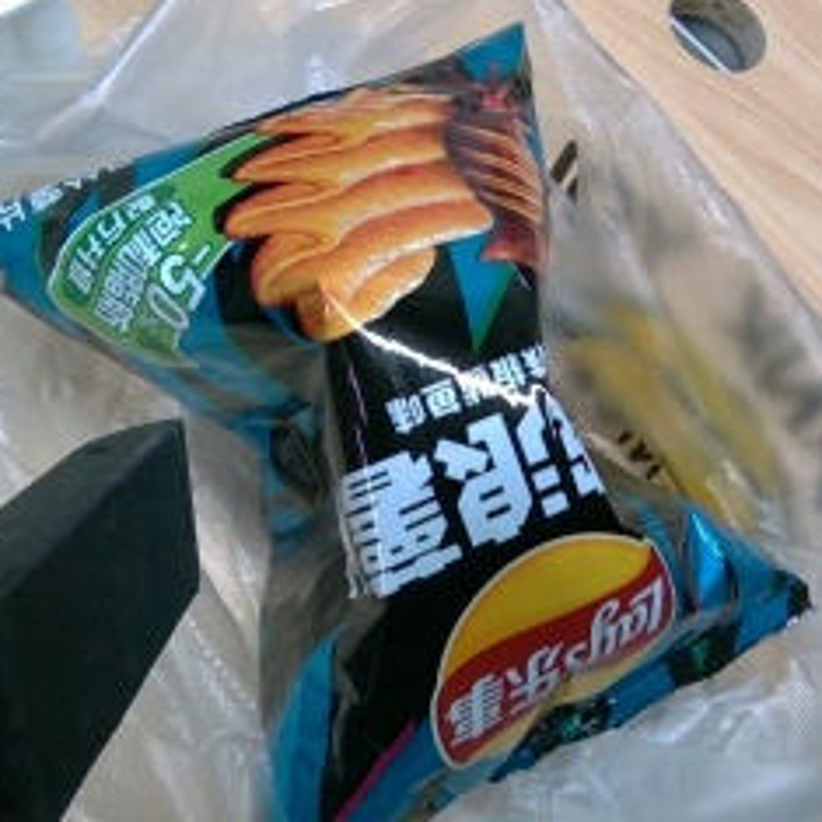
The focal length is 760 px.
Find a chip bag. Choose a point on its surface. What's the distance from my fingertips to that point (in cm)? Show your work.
Where the fingertips would meet: at (524, 446), depth ≈ 11.2 cm
Chip bag: at (302, 264), depth ≈ 14.3 cm
Ahead = object depth - fingertip depth = 14.3 - 11.2 = 3.1 cm
Right of the fingertips ≈ -3.9 cm
Down from the fingertips ≈ -3.2 cm
Total distance = √(ahead² + right² + down²) = √(3.1² + (-3.9)² + (-3.2)²) = 5.9 cm
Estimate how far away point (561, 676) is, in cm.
15.7
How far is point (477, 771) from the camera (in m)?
0.163
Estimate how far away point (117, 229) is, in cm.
15.9
